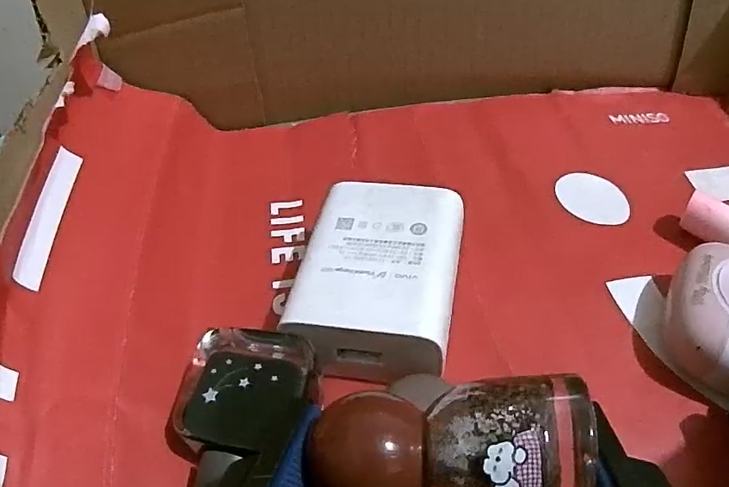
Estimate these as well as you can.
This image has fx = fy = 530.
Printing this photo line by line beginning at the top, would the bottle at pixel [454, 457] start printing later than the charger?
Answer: Yes.
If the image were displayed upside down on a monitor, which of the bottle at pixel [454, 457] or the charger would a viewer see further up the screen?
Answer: The bottle.
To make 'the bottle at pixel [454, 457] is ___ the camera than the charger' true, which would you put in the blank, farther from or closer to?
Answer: Closer to.
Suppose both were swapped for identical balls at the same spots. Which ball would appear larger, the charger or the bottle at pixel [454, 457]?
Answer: The bottle.
